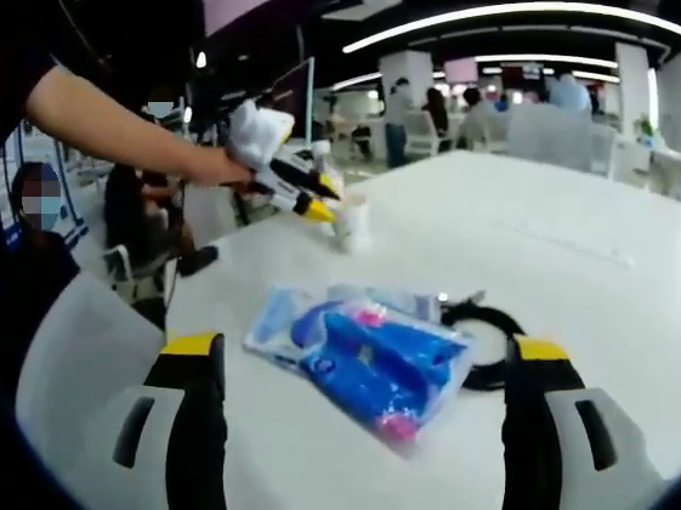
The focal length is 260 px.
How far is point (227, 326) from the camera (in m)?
0.295
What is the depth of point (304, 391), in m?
0.206
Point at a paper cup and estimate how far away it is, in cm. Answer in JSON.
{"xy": [351, 226], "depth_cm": 40.3}
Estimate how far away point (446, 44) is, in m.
4.404
